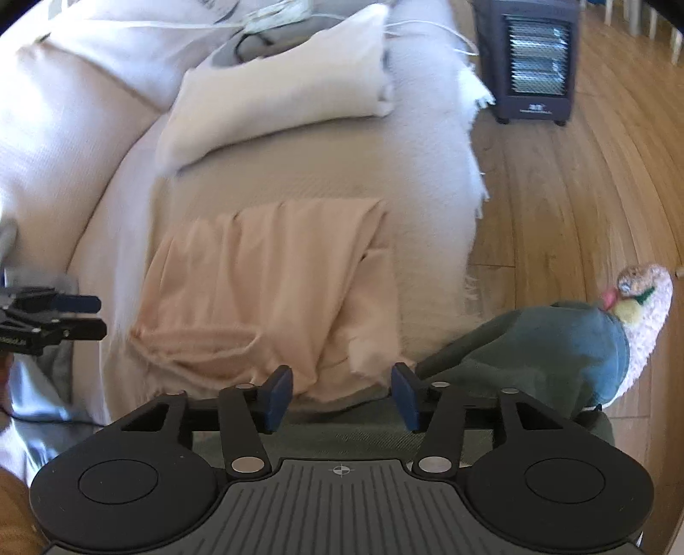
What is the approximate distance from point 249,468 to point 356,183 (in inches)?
9.84

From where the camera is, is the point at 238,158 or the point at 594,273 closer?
the point at 238,158

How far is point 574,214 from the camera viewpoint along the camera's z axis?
0.578m

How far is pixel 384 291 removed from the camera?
0.227 metres

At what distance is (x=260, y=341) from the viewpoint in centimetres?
21.5

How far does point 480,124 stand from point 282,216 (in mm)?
798

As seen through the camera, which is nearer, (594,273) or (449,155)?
(449,155)

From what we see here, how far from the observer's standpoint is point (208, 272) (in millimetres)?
267

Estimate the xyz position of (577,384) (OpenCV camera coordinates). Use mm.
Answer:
(216, 80, 228)

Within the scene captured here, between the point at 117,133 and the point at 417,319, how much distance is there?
0.684 metres

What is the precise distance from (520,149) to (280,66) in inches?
27.19

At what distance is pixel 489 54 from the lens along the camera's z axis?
0.587 metres

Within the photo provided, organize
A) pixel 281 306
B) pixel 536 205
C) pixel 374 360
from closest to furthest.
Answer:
pixel 374 360
pixel 281 306
pixel 536 205

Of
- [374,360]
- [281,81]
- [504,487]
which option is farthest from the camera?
[281,81]

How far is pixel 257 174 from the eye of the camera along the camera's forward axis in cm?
30.8

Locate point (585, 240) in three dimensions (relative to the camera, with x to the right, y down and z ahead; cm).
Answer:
(53.4, -12.4, 54.7)

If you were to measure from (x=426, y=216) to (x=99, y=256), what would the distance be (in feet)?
1.616

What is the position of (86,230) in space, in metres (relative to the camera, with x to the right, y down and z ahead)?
(-0.480, -0.125, 0.444)

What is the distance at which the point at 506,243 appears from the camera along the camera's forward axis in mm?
607

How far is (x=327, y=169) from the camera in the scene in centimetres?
27.7

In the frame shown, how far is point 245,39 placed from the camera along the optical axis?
1.526ft

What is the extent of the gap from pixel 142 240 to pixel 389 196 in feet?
1.096

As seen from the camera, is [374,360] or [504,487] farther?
[374,360]
